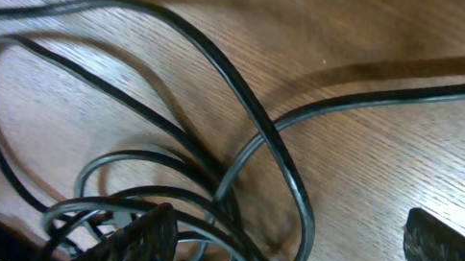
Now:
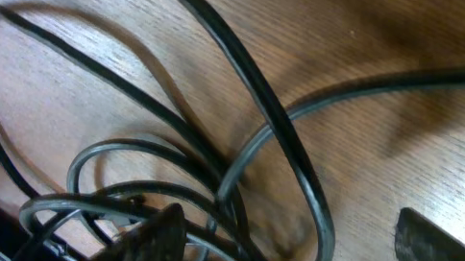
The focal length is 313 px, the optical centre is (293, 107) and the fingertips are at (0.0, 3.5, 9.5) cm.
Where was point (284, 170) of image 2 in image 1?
[272, 172]
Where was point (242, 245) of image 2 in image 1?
[238, 237]
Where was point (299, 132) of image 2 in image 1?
[284, 141]
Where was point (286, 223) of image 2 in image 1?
[275, 218]
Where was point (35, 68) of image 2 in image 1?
[45, 88]
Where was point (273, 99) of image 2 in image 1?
[263, 113]
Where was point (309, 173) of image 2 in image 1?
[294, 172]
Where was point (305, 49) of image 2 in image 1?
[288, 74]
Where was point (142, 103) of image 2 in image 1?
[147, 118]
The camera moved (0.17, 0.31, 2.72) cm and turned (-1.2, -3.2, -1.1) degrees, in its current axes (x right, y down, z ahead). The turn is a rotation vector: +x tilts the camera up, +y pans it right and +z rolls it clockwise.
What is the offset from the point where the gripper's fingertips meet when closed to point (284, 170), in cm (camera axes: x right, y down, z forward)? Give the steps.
Match in image 1: (272, 172)
Lens distortion: small
With the camera's turn undone = (272, 172) rotated by (1.2, 3.2, 1.1) degrees = (288, 165)
Shift in y = 165 - 170 = -5 px, too small to triangulate
Estimated depth ~ 13.5 cm
Right of the camera = (x - centre x) * depth / focal length = (284 - 293) * 13.5 / 313 = -0.4 cm
Down from the camera = (y - centre y) * depth / focal length = (170 - 107) * 13.5 / 313 = 2.7 cm
From the fingertips = (right, down, depth) - fingertips = (-0.4, 2.7, 13.5) - (0.0, 3.5, 9.5) = (-0.4, -0.8, 4.0) cm
Between the fingers? no
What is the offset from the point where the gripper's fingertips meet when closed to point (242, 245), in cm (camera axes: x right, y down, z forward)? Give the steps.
Match in image 1: (238, 237)
Lens distortion: small
With the camera's turn undone = (238, 237) rotated by (1.2, 3.2, 1.1) degrees = (254, 227)
Shift in y = 227 - 245 = -18 px
Pixels from centre = 227 - 107 = 120 px
Depth = (focal length * move down - pixels from centre * move ahead) / shift = (313 * 0.31 - 120 * 2.72) / (-18) = (97.03 - 326.4) / (-18) = -229.37 / (-18) = 12.7 cm
Right of the camera = (x - centre x) * depth / focal length = (242 - 293) * 12.7 / 313 = -2.1 cm
Down from the camera = (y - centre y) * depth / focal length = (245 - 107) * 12.7 / 313 = 5.6 cm
From the fingertips = (right, down, depth) - fingertips = (-2.1, 5.6, 12.7) - (0.0, 3.5, 9.5) = (-2.1, 2.1, 3.2) cm
Between the fingers? no
